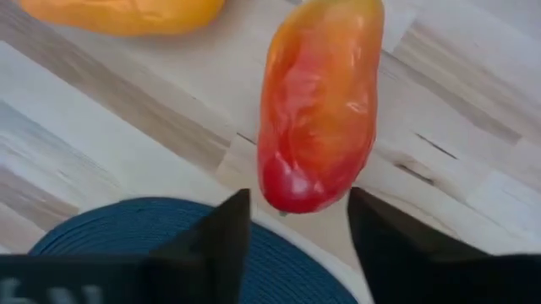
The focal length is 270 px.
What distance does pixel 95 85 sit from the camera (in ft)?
0.681

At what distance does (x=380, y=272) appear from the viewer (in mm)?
78

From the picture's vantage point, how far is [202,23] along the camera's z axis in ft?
0.525

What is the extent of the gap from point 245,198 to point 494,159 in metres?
0.162

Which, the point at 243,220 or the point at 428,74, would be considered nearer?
the point at 243,220

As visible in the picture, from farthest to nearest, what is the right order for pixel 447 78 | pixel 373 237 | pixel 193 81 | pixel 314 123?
pixel 193 81
pixel 447 78
pixel 314 123
pixel 373 237

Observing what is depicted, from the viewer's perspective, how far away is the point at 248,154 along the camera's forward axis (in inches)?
7.67

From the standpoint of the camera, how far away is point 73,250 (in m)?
0.240

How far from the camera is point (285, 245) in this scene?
0.661 ft

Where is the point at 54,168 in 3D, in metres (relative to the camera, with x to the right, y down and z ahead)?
(-0.187, 0.012, 0.229)

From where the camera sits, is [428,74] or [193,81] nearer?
[428,74]

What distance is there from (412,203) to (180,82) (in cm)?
18.0

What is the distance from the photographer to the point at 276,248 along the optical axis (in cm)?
20.3

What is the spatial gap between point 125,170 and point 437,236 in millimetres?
218

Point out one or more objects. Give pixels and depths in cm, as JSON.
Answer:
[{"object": "red-orange pepper", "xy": [317, 101], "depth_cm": 10.3}]

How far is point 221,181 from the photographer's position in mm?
203

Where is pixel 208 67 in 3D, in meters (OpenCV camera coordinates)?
(-0.046, -0.060, 0.189)

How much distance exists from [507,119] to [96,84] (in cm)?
28.1
